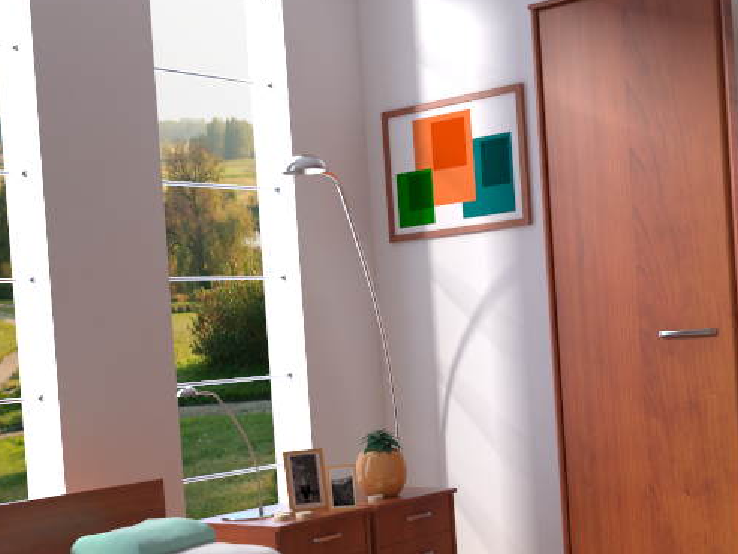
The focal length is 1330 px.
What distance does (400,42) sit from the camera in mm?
5331

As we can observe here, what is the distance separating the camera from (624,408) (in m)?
4.22

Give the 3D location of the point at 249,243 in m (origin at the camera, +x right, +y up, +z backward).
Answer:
(-0.63, 0.18, -6.99)

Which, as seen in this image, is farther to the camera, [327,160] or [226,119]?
[226,119]

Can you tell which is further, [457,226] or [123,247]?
[457,226]

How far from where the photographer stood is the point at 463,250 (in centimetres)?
515

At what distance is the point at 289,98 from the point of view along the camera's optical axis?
16.7 feet

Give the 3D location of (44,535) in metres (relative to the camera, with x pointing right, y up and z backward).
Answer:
(-0.92, -0.73, -3.68)

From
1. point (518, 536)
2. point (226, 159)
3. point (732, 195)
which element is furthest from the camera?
point (226, 159)

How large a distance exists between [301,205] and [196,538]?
69.1 inches

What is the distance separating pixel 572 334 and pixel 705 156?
0.69 metres

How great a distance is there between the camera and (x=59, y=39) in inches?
166

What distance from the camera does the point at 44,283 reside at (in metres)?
4.12

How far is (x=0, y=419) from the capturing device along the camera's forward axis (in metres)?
6.18

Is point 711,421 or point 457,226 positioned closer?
point 711,421

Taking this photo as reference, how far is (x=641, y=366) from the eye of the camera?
418cm

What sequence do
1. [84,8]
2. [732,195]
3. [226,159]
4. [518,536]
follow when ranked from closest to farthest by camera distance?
[732,195], [84,8], [518,536], [226,159]

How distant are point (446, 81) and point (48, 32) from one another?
164 centimetres

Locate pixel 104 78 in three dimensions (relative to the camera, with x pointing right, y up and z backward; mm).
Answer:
(-867, 647, -4356)

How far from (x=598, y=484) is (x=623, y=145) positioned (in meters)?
1.07

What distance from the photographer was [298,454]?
4141mm

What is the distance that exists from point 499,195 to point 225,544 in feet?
6.36

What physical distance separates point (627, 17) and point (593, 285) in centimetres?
83
